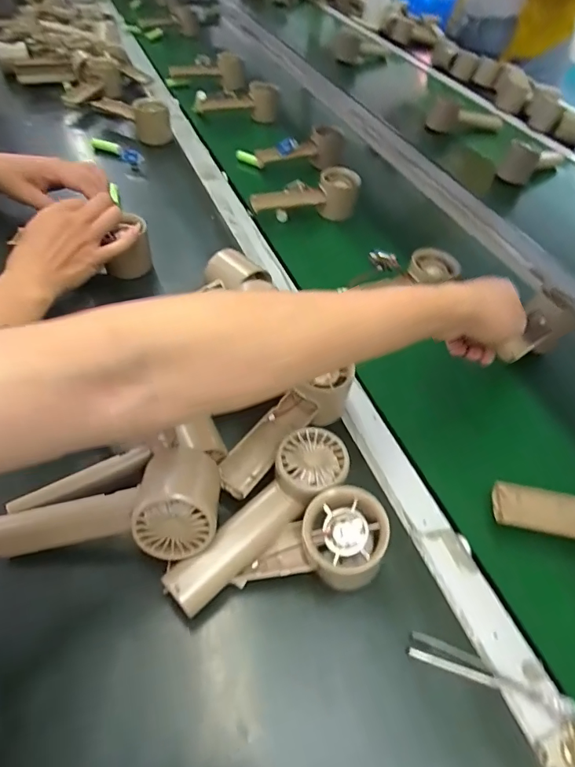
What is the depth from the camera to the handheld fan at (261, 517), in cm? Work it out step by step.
Edges: (167, 592), (338, 437)
Physical size across the line of sight ≈ 17.1 cm
Size in the image = √((338 − 167)² + (592 − 437)²) = 231 px
Focal length ≈ 460 px
Depth = focal length × physical size ÷ size in the image = 460 × 17.1 ÷ 231 = 34.1 cm
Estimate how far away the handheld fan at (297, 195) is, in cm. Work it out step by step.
Edges: (250, 197), (358, 196)
Physical size across the line of sight ≈ 15.7 cm
Size in the image = √((358 − 250)² + (197 − 196)²) = 108 px
Depth = focal length × physical size ÷ size in the image = 460 × 15.7 ÷ 108 = 66.9 cm
